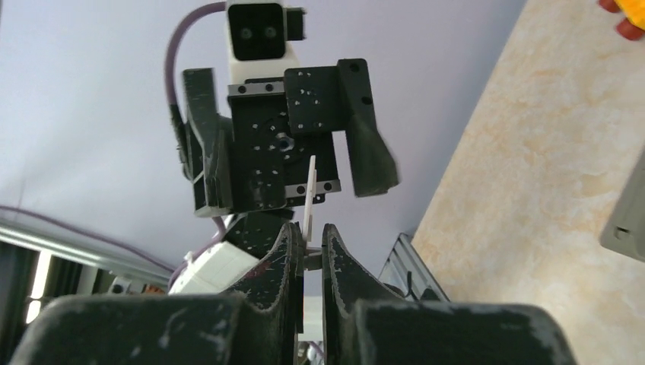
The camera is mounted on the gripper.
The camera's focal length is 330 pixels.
From the camera, how far is point (73, 93), in m? Digits only. -> 0.654
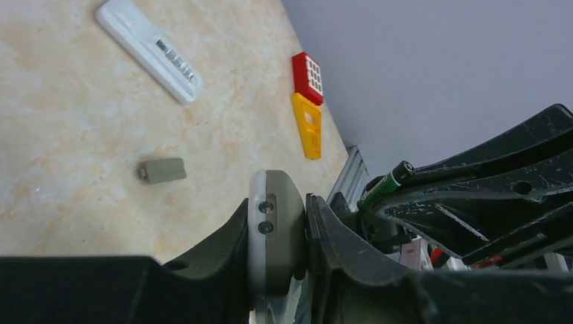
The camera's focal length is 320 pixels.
From the camera, how far is point (571, 75), in m? Digits only. -> 0.624
